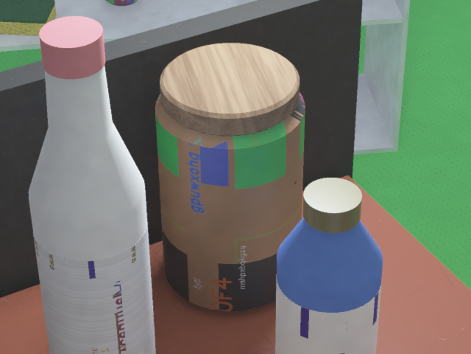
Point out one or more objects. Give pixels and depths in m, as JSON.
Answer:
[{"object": "jar", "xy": [228, 172], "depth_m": 0.701}]

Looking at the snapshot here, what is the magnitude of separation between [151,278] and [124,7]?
1246 mm

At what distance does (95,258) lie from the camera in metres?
0.634

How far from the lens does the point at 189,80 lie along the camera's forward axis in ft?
2.337

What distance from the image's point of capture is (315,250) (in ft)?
2.105

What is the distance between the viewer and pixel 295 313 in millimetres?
660

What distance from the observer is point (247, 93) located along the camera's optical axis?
70.0 cm

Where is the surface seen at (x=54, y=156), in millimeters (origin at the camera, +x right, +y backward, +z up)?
(-89, -615, 10)

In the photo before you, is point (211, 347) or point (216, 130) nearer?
point (216, 130)

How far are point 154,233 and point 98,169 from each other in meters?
0.226

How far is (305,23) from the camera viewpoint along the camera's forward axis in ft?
2.642

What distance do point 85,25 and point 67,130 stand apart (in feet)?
0.169

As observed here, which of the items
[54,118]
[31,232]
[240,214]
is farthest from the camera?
[31,232]

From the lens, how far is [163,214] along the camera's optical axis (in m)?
0.755

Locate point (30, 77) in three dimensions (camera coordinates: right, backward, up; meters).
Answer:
(-0.120, -0.729, 0.058)

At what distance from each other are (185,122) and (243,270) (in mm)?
104

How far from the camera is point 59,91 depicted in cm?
59.3

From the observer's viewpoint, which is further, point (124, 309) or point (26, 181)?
point (26, 181)
